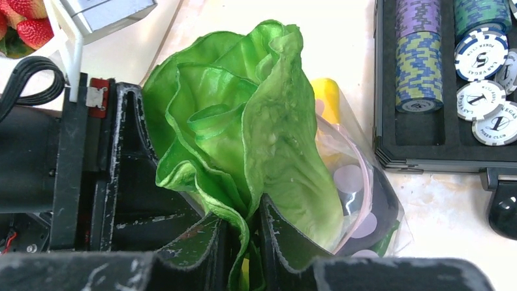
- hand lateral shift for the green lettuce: Left: 10 millimetres
